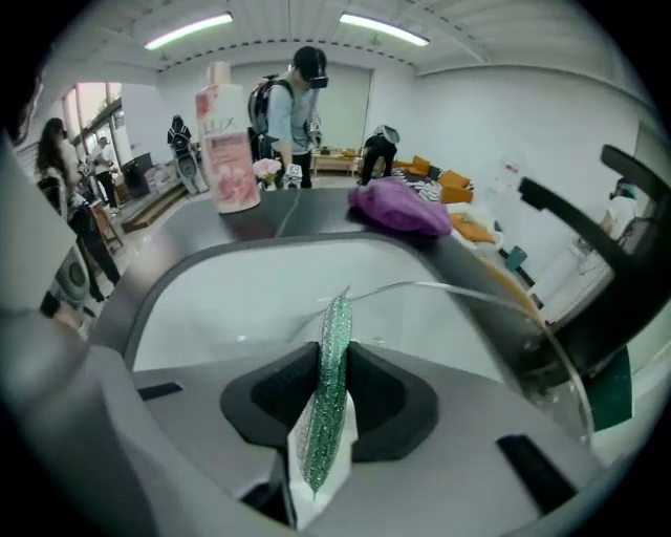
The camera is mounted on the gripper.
From the lens, pixel (430, 214) is about 0.6 ft away.
Between pixel (476, 208) and pixel (321, 152), the one that comes first in depth is pixel (476, 208).
Pixel (327, 180) appears at a camera distance of 9.8 ft.
The direct distance between pixel (430, 214) and pixel (321, 152) works out to 12.4 ft.
From where the picture was taken, pixel (326, 127) is about 9.5 ft away.
